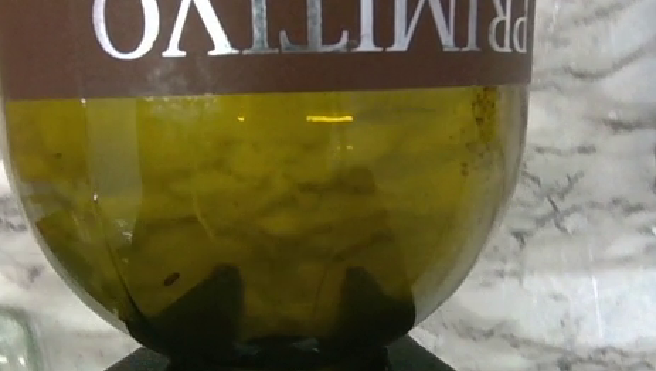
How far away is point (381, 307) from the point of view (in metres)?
0.088

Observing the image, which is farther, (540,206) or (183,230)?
(540,206)

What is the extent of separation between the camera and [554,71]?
6.66 inches

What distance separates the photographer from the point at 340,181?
78mm

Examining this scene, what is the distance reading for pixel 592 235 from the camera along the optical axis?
176 mm

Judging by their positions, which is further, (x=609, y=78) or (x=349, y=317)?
(x=609, y=78)

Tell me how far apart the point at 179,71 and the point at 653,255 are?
0.505ft

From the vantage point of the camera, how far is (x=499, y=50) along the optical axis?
8.9 cm

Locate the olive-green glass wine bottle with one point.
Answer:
(257, 193)

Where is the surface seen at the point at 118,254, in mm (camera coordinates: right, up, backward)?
(-28, -9, -82)

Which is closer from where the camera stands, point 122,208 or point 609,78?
point 122,208

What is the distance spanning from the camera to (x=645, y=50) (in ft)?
0.542

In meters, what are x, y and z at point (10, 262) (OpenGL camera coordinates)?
(-0.107, -0.026, -0.203)

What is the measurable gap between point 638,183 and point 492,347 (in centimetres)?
6.3

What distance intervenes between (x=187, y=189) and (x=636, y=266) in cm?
14.8

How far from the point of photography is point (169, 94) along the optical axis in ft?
0.242

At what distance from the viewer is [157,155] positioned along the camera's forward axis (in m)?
0.075

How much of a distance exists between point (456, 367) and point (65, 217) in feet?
0.462
